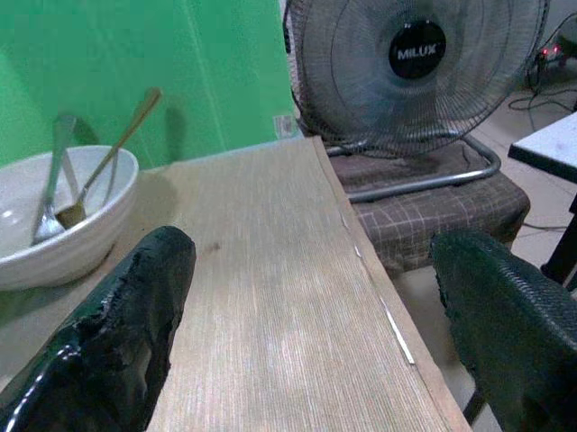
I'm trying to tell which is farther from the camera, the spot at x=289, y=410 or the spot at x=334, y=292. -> spot at x=334, y=292
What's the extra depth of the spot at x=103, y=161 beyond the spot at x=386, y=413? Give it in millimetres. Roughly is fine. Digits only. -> 150
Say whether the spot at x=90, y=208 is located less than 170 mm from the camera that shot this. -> no
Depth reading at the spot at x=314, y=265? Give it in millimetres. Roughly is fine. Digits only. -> 260
